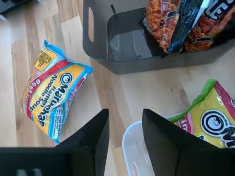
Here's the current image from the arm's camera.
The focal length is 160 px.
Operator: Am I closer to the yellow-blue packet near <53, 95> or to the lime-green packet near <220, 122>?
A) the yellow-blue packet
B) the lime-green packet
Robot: B)
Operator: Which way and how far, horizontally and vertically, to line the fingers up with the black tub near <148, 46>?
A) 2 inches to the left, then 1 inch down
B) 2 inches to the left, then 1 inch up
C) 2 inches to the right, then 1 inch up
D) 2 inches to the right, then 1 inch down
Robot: C)
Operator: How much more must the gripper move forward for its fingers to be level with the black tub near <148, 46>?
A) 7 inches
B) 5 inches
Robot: A)
